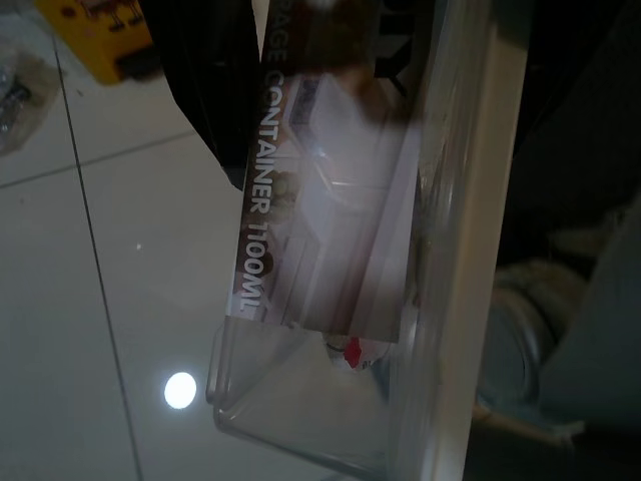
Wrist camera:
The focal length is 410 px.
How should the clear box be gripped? Hold it gently by its sides so that the thin walls don't flex or crack.
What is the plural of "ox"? The plural of "ox" is "oxen".
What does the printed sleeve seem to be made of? It seems to be made of thin card or paper.
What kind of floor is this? Glossy pale tiles.
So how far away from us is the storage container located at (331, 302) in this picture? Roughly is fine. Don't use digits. eighty-three millimetres
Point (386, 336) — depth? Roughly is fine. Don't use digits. eighty-one millimetres
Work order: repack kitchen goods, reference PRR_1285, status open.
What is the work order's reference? The reference is PRR_1285.
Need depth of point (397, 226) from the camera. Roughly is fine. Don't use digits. seventy-nine millimetres
